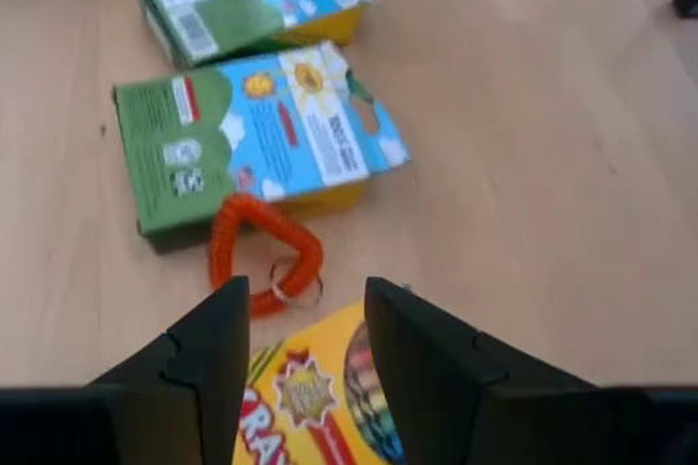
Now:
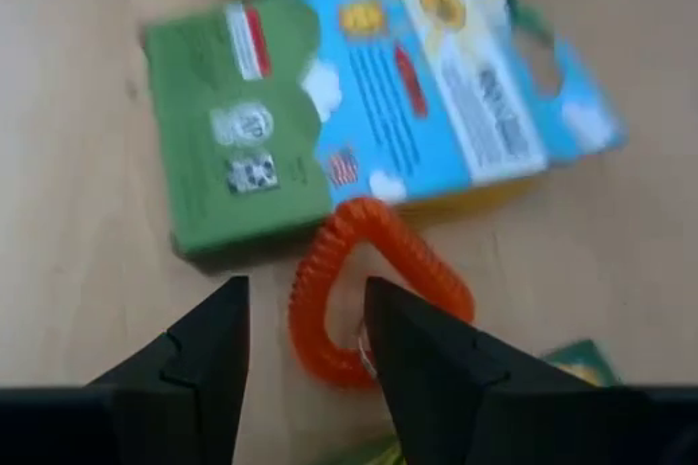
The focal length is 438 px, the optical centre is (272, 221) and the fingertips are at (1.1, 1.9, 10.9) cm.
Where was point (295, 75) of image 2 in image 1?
[215, 120]
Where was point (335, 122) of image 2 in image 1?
[240, 150]
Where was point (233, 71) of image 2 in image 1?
[175, 117]
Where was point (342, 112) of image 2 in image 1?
[244, 143]
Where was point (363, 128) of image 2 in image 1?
[258, 153]
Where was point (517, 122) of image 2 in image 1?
[352, 150]
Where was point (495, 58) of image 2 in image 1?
[339, 110]
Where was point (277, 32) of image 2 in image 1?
[204, 93]
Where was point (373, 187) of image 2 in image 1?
[263, 190]
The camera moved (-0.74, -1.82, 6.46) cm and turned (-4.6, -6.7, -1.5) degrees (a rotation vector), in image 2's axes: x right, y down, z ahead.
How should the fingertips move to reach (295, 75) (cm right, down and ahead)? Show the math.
Same point in image 1: (215, 120)
Lens distortion: small
With the camera's turn undone = (215, 120) rotated by (4.6, 6.7, 1.5) degrees = (269, 82)
Shift in x = 269 − 295 = -26 px
Pixels from centre = 269 − 272 = -3 px
Depth = (focal length × move right − pixels from centre × move ahead) / shift = (438 × (-0.74) − (-3) × 6.46) / (-26) = (-324.12 − (-19.38)) / (-26) = -304.74 / (-26) = 11.7 cm
Right of the camera = (x − centre x) × depth / focal length = (295 − 272) × 11.7 / 438 = 0.6 cm
Down from the camera = (y − centre y) × depth / focal length = (75 − 221) × 11.7 / 438 = -3.9 cm
From the fingertips = (right, down, depth) − fingertips = (0.6, -3.9, 11.7) − (1.1, 1.9, 10.9) = (-0.5, -5.8, 0.8) cm
Between the fingers? no
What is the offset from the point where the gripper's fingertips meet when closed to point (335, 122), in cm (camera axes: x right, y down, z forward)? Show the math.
Same point in image 1: (240, 150)
Lens distortion: small
With the camera's turn undone = (240, 150) rotated by (4.6, 6.7, 1.5) degrees = (294, 113)
Shift in x = 294 − 335 = -41 px
Pixels from centre = 294 − 272 = 22 px
Depth = (focal length × move right − pixels from centre × move ahead) / shift = (438 × (-0.74) − 22 × 6.46) / (-41) = (-324.12 − 142.12) / (-41) = -466.24 / (-41) = 11.4 cm
Right of the camera = (x − centre x) × depth / focal length = (335 − 272) × 11.4 / 438 = 1.6 cm
Down from the camera = (y − centre y) × depth / focal length = (122 − 221) × 11.4 / 438 = -2.6 cm
From the fingertips = (right, down, depth) − fingertips = (1.6, -2.6, 11.4) − (1.1, 1.9, 10.9) = (0.5, -4.5, 0.5) cm
Between the fingers? no
